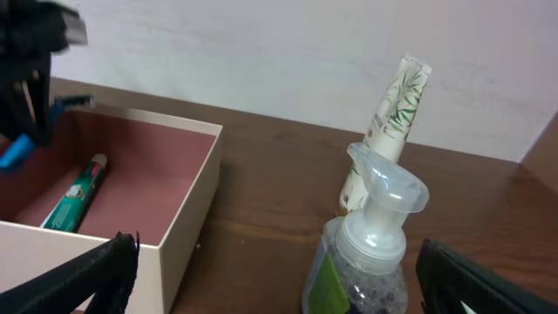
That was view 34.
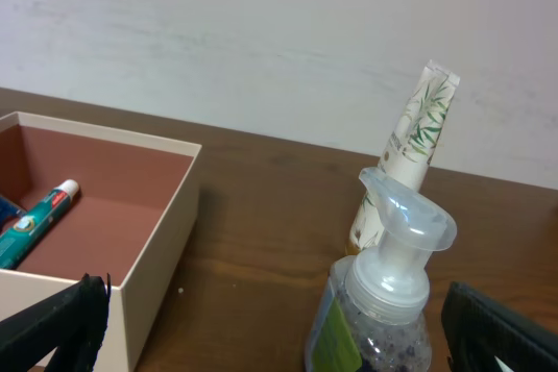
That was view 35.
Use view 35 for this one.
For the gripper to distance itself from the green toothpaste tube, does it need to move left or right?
right
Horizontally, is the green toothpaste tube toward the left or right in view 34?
left
